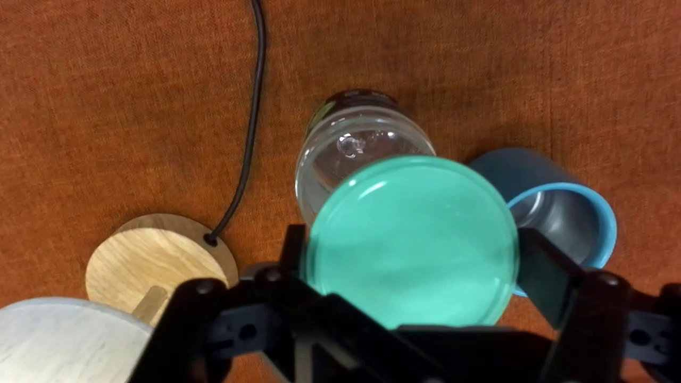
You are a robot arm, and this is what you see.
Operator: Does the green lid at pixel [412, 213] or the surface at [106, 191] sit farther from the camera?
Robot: The surface at [106, 191] is the more distant one.
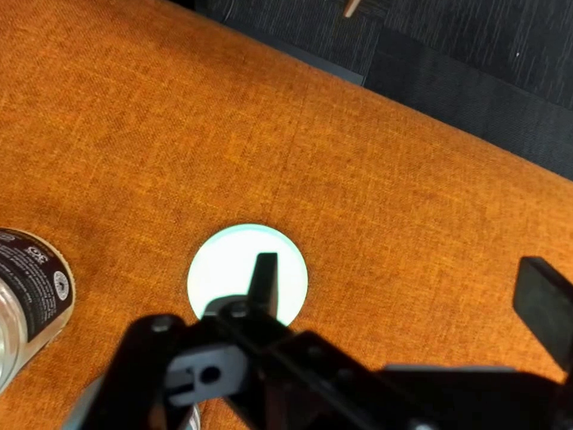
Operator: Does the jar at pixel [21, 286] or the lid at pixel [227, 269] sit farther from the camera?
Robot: The lid is the more distant one.
